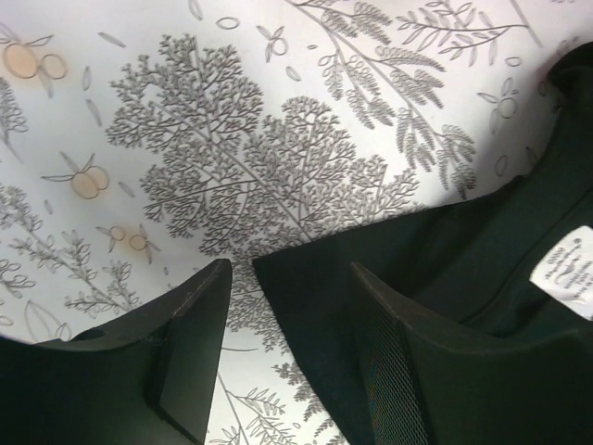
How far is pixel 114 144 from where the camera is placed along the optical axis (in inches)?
5.50

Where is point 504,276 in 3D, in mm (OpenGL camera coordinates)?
(87, -21, -146)

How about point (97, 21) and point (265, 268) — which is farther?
point (265, 268)

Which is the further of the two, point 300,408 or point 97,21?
point 300,408

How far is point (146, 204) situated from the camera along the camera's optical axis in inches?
5.83

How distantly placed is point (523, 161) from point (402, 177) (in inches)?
2.17

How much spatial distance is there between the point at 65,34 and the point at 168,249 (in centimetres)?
8.7

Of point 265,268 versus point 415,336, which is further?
point 265,268

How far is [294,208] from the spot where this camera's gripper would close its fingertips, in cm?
2.6

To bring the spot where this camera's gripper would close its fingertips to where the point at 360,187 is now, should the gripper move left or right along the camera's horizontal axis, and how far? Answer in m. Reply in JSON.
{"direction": "right", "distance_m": 0.032}

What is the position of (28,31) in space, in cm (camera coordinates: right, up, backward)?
(-9.1, 6.8, -12.5)

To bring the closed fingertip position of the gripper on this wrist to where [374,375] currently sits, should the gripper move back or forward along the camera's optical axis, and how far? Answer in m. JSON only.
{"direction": "back", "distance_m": 0.048}

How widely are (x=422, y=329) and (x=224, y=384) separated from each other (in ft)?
0.43

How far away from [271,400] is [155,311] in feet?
0.39

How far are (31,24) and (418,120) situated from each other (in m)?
0.15

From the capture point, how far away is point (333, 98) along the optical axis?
0.14m

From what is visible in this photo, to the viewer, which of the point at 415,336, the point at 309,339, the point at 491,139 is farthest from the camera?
the point at 309,339

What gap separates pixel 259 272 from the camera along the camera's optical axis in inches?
6.34

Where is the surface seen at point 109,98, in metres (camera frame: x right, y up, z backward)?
(-0.067, 0.047, -0.134)

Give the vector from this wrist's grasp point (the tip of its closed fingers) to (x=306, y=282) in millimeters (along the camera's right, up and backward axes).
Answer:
(9, -7, -15)

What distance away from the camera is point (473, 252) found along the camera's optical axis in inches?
5.65

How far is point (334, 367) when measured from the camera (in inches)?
7.05

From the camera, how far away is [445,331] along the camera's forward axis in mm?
78

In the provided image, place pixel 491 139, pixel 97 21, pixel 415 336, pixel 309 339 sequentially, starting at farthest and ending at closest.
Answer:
1. pixel 309 339
2. pixel 491 139
3. pixel 97 21
4. pixel 415 336

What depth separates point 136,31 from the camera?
0.421ft

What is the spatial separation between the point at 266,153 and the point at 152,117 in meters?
0.05

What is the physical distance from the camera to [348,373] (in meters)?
0.18
